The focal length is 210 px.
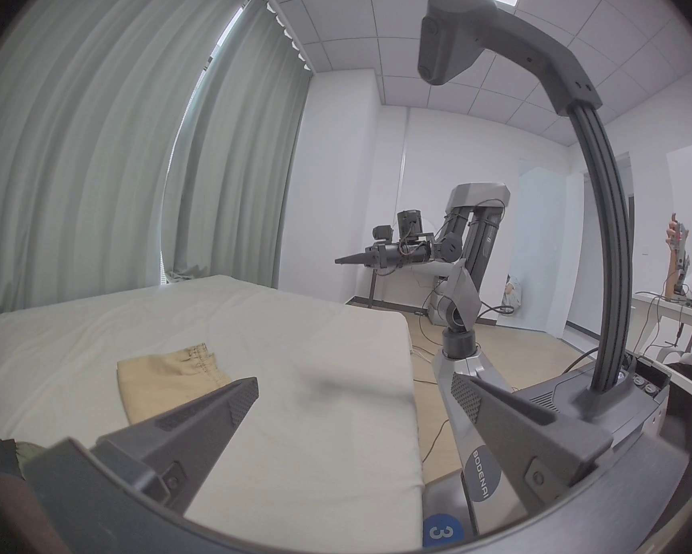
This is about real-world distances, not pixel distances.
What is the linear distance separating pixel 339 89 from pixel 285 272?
90.96 inches

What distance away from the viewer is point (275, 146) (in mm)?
1813

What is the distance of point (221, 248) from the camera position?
5.099 feet

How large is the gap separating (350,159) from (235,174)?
1210 millimetres

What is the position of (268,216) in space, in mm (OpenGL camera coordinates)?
(-799, 616, -2018)

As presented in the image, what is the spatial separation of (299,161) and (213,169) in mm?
1134

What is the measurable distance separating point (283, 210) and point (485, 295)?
2.81m

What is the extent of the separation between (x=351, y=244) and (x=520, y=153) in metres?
2.90

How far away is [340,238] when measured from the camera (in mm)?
2190

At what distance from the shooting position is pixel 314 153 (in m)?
2.10

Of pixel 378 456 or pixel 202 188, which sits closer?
pixel 378 456

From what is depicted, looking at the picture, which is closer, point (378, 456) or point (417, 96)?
point (378, 456)

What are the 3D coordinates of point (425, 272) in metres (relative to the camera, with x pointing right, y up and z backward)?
(1.002, 0.051, -2.512)

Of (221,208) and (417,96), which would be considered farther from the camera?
(417,96)

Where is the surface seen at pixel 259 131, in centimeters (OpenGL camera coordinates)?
(-78.2, 130.1, -155.0)

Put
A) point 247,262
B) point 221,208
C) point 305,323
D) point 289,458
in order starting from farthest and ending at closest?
point 247,262 → point 221,208 → point 305,323 → point 289,458

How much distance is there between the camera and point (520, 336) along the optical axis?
86.96 inches

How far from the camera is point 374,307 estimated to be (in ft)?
9.44

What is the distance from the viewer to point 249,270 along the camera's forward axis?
6.281ft

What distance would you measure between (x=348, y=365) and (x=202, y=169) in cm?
148.9

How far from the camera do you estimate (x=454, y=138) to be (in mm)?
2403

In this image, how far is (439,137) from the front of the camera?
2.46 metres

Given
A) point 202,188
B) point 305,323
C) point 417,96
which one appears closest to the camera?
point 305,323
